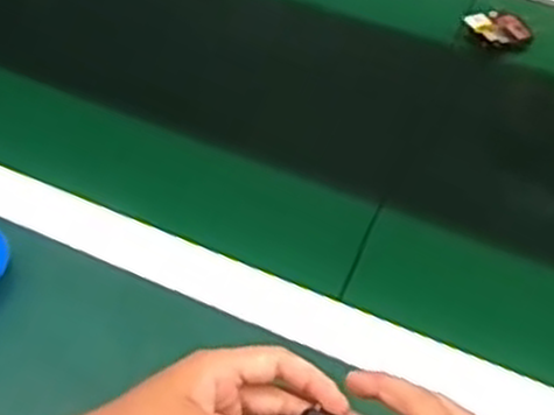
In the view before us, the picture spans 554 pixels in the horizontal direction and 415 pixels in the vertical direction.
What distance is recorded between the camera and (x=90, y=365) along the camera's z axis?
1.870ft

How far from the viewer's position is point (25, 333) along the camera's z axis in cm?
55.7

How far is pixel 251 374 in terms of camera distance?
0.478 m

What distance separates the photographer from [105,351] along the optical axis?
57.3 cm

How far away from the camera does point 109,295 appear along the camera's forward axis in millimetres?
575

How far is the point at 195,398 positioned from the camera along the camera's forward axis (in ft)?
1.514

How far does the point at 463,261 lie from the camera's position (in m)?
0.643
